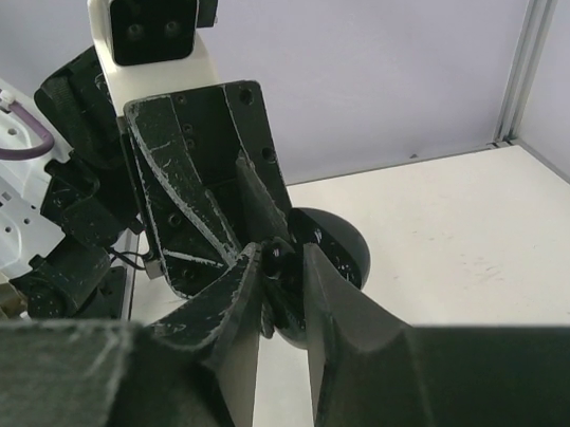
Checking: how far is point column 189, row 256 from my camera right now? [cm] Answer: 20.6 centimeters
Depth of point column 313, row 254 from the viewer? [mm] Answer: 130 millimeters
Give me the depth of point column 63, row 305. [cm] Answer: 42.0 centimeters
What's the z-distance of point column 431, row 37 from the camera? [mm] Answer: 687 millimeters
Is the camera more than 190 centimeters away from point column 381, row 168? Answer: nope
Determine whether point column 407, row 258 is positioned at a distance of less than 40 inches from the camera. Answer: yep
